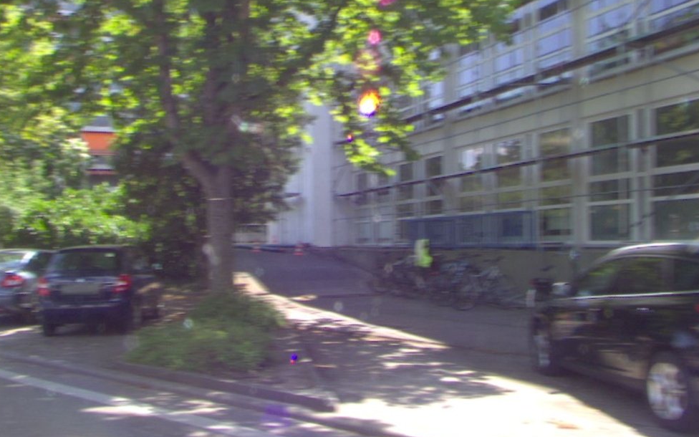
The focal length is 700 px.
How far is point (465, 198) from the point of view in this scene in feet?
71.0

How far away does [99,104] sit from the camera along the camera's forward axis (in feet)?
45.7

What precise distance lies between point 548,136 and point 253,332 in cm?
1270

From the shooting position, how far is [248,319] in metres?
11.4

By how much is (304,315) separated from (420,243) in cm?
697

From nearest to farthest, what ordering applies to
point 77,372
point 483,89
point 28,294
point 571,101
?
point 77,372, point 28,294, point 571,101, point 483,89

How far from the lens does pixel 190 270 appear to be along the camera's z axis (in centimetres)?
2063

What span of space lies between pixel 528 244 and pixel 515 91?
399 cm

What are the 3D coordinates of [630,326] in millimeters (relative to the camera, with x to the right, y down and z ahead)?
(2441, 904, 6223)

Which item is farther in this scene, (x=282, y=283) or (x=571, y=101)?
(x=282, y=283)

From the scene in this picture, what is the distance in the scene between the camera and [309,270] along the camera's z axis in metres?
22.8

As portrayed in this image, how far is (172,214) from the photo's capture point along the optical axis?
18417mm

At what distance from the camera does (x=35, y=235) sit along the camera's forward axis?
944 inches

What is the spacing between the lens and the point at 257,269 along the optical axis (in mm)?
22862

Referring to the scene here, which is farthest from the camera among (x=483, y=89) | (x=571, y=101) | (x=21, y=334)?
(x=483, y=89)

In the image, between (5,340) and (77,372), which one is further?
(5,340)

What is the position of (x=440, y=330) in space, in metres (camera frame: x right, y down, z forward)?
(1.59, 1.90, 12.41)

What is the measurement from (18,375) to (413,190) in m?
16.9

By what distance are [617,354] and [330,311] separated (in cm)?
905

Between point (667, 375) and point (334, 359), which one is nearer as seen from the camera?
point (667, 375)

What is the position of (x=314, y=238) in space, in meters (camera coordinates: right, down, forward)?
(-1.40, 0.78, 28.05)

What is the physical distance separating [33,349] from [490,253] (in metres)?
11.0

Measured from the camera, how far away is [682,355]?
18.6 feet
